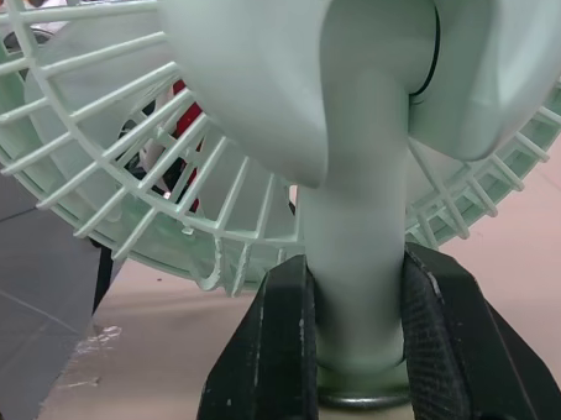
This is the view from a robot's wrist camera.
I want to know how far the point at <438, 25> is from the camera. I need it in inches. Number only. -> 2.6
The point at <5, 78> and the point at <480, 321>: which one is nearer to the camera? -> point at <480, 321>
How far does the point at <421, 167> lie from the point of view of this shot in inches? Number only. -> 3.9
From the camera, how far is the point at <105, 42> in inches? Number only. -> 3.7
what's the real distance the point at <5, 78> to the point at <438, 25>
I need it in inches. Number only. -> 3.1
what is distance of the point at <64, 74> to the camera
I need it in inches. Number only. -> 3.6
